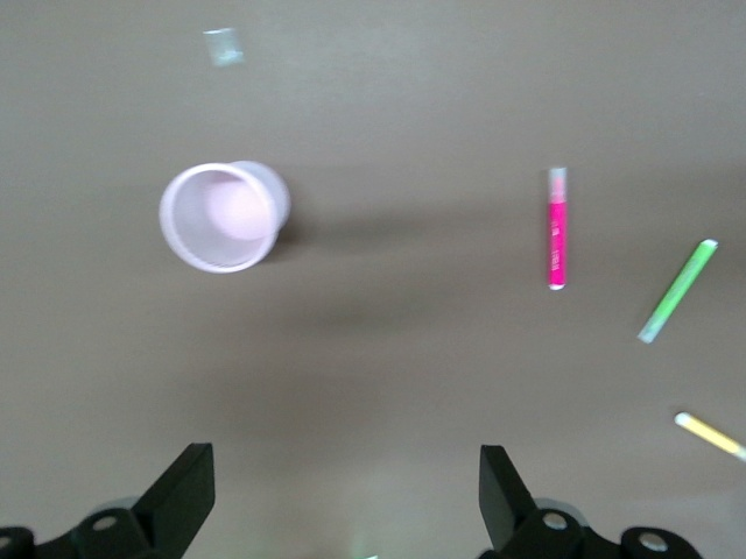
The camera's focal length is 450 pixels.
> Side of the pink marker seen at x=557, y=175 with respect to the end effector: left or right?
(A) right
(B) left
A
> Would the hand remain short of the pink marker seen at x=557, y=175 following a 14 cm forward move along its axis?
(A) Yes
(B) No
A
